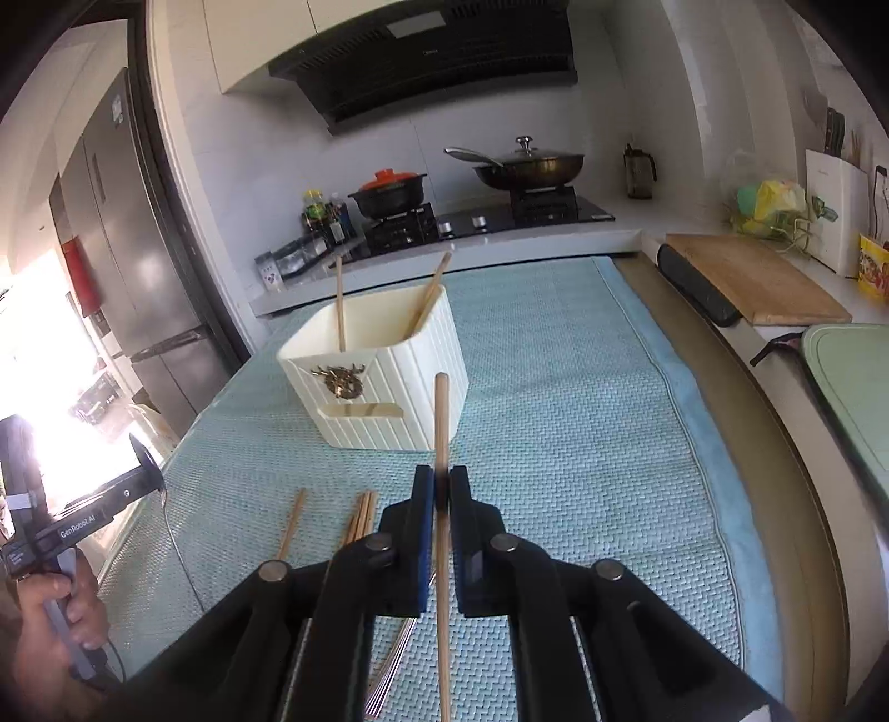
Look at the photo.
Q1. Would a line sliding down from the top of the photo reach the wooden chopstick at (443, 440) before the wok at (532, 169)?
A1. No

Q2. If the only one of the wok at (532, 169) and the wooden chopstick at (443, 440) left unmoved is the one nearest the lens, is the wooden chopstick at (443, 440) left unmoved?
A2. Yes

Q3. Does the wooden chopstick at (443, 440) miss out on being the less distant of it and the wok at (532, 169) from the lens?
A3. No

